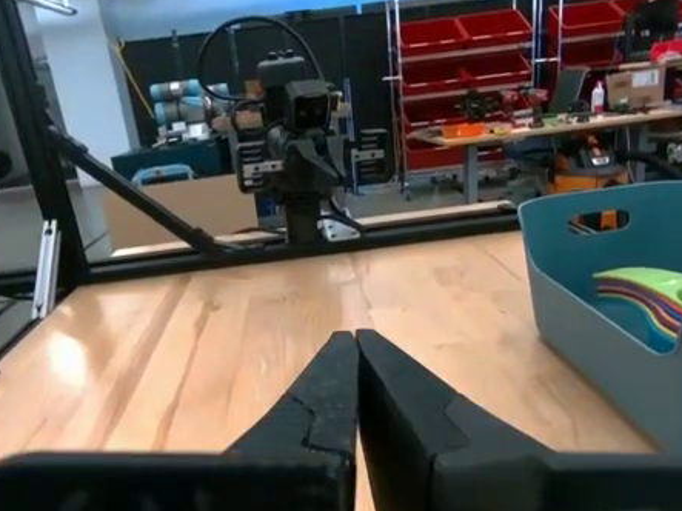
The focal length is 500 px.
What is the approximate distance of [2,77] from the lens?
0.649 metres

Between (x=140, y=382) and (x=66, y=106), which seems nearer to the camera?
(x=140, y=382)

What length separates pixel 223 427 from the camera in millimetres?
384

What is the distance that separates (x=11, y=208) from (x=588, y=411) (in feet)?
15.063

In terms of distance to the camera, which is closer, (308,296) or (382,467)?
(382,467)

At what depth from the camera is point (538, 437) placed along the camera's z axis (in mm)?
349

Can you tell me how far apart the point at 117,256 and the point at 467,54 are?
4.350 m

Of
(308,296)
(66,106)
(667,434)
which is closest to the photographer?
(667,434)

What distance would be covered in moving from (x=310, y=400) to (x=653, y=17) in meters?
5.268

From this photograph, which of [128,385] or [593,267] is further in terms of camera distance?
[593,267]

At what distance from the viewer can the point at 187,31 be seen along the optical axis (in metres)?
3.992

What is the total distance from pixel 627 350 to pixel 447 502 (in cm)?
31.3

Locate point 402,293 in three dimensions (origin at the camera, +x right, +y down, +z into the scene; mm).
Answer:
(71, 45, 596)

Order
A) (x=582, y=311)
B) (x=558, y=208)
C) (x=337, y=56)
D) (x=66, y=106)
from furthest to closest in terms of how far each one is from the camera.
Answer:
(x=337, y=56)
(x=66, y=106)
(x=558, y=208)
(x=582, y=311)

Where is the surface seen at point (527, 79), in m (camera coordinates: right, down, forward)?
(1.634, -1.557, 4.555)

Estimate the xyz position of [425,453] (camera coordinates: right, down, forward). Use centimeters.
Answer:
(1.0, 2.4, 6.1)

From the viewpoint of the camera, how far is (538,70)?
4.587m

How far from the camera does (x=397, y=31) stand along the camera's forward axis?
14.234ft

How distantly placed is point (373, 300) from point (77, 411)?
0.326 m

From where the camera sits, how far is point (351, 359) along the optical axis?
0.089 meters

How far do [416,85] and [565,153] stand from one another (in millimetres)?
1560

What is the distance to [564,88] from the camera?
3.699 meters

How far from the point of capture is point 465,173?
11.346 ft
